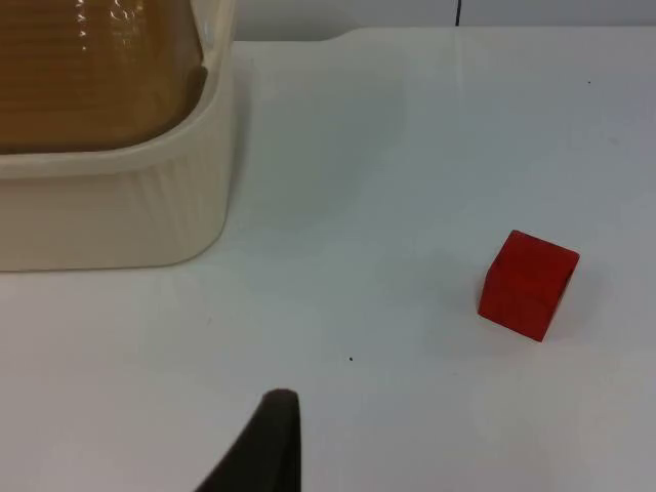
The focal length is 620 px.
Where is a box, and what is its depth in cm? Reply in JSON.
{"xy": [114, 205], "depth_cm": 43.9}
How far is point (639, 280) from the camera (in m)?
0.477
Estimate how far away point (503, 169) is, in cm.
56.7
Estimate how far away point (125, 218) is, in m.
0.453
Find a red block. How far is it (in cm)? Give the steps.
Pixel: (528, 284)
Edges: (505, 327), (544, 241)
Size in pixels = √((544 - 505)² + (327 - 241)²) = 94 px
Actual size ≈ 6.7 cm
Distance = focal length · actual size / size in pixels = 620 · 6.7 / 94 = 44.2 cm
